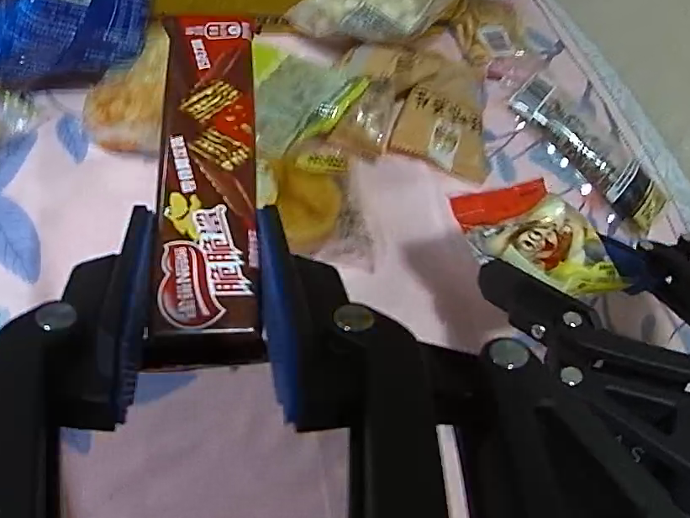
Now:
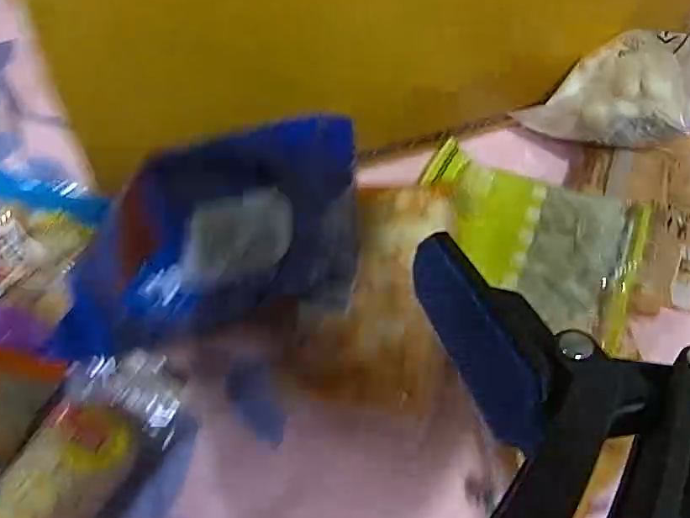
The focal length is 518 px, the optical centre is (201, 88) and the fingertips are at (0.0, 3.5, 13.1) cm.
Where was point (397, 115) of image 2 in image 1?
out of view
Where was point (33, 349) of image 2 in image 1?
out of view
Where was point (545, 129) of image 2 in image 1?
[309, 29]
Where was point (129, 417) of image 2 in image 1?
out of view
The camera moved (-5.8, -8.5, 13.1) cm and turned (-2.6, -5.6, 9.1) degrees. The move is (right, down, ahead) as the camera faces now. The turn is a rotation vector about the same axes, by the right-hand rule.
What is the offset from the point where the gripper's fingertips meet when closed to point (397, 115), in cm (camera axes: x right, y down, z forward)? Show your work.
In image 1: out of view, so can't triangulate
Depth ~ 18.4 cm
Right of the camera ~ 7.3 cm
Down from the camera ~ 1.0 cm
Offset = (right, down, depth) - fingertips = (7.3, 1.0, 18.4) - (0.0, 3.5, 13.1) = (7.3, -2.5, 5.3) cm
Would closing now pinch that exact spot? no
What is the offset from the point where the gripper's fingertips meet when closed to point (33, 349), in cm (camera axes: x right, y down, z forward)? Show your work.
In image 1: out of view, so can't triangulate
Depth ~ 15.7 cm
Right of the camera ~ -5.9 cm
Down from the camera ~ 9.1 cm
Offset = (right, down, depth) - fingertips = (-5.9, 9.1, 15.7) - (0.0, 3.5, 13.1) = (-5.9, 5.6, 2.6) cm
Would closing now pinch that exact spot? no
